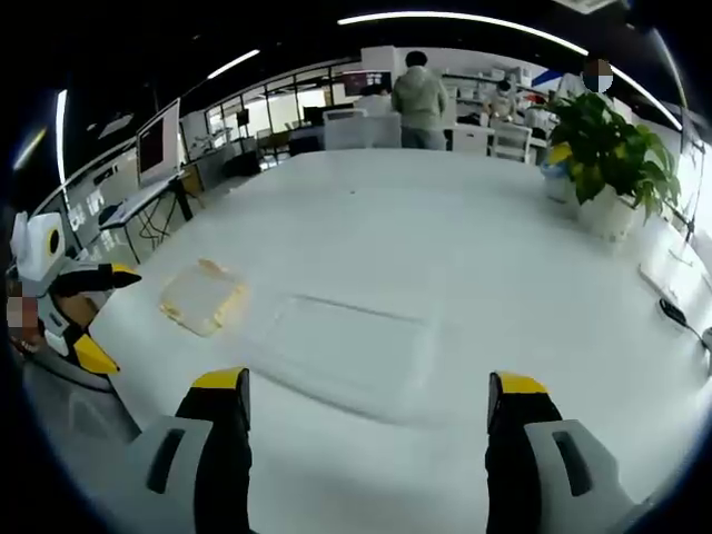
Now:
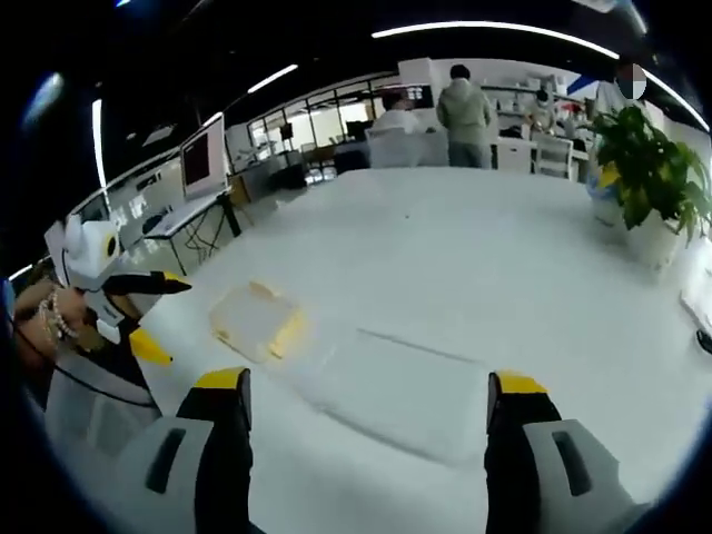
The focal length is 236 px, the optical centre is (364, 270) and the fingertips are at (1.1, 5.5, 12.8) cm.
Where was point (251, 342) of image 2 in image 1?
[199, 317]
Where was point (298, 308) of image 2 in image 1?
[242, 281]
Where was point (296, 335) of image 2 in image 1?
[240, 305]
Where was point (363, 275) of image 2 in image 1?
[309, 248]
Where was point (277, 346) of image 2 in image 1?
[219, 316]
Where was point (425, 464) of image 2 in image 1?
[374, 425]
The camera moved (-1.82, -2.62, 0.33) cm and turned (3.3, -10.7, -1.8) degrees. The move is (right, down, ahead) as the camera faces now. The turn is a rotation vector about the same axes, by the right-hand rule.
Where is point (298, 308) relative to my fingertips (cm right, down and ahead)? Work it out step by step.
Same point in image 1: (242, 281)
Lens distortion: too large to triangulate
Depth ≈ 34.0 cm
Right of the camera ≈ -9.9 cm
Down from the camera ≈ 5.7 cm
Offset = (right, down, depth) − fingertips = (-9.9, 5.7, 34.0) − (1.1, 5.5, 12.8) = (-11.0, 0.2, 21.2) cm
Between the fingers? no
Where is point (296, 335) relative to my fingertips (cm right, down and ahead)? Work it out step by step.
Same point in image 1: (240, 305)
Lens distortion: significant, but it mostly cancels in the depth
Without the rotation = (240, 305) rotated by (-3.3, 10.7, 1.8) degrees = (290, 313)
Shift in y = 313 − 335 = -22 px
Pixels from centre = 313 − 270 = 43 px
Depth = (focal length × move down − pixels from centre × move ahead) ÷ shift = (236 × (-2.62) − 43 × 0.33) ÷ (-22) = (-618.32 − 14.19) ÷ (-22) = -632.51 ÷ (-22) = 28.8 cm
Right of the camera ≈ -8.8 cm
Down from the camera ≈ 8.3 cm
Offset = (right, down, depth) − fingertips = (-8.8, 8.3, 28.8) − (1.1, 5.5, 12.8) = (-9.9, 2.8, 16.0) cm
Between the fingers? no
